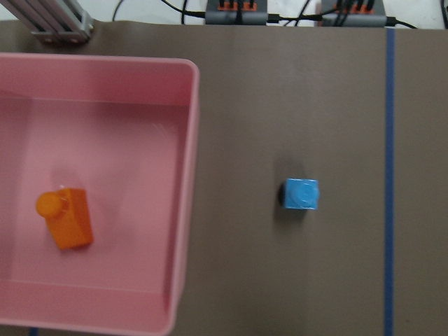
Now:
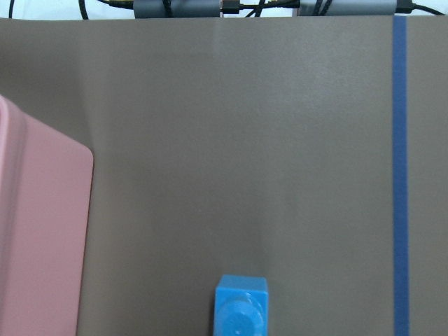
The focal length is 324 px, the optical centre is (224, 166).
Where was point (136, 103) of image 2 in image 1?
[222, 79]
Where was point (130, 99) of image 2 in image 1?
[218, 76]
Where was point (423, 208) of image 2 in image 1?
[405, 145]
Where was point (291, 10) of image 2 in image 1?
[313, 22]
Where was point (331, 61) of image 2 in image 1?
[348, 55]
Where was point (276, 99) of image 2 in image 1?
[314, 77]
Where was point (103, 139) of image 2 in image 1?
[201, 102]
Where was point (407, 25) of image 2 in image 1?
[395, 34]
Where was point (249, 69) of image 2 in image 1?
[296, 59]
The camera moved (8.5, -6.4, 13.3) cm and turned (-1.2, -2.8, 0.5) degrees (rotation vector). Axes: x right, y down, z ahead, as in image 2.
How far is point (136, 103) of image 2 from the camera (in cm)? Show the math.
Match in image 1: (222, 79)
Lens distortion: small
Corrected for the turn = (222, 79) rotated by (1.2, 2.8, -0.5) degrees = (237, 72)
Disparity in x = 237 - 136 = 101 px
Pixels from centre = 237 - 224 = 13 px
Depth = (focal length * move right - pixels from centre * move ahead) / disparity = (324 * 8.5 - 13 * 13.3) / 101 = (2754 - 172.9) / 101 = 2581.1 / 101 = 25.6 cm
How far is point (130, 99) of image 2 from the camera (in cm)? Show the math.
Match in image 1: (218, 76)
Lens distortion: small
Corrected for the turn = (218, 76) rotated by (1.2, 2.8, -0.5) degrees = (233, 69)
Disparity in x = 233 - 130 = 103 px
Pixels from centre = 233 - 224 = 9 px
Depth = (focal length * move right - pixels from centre * move ahead) / disparity = (324 * 8.5 - 9 * 13.3) / 103 = (2754 - 119.7) / 103 = 2634.3 / 103 = 25.6 cm
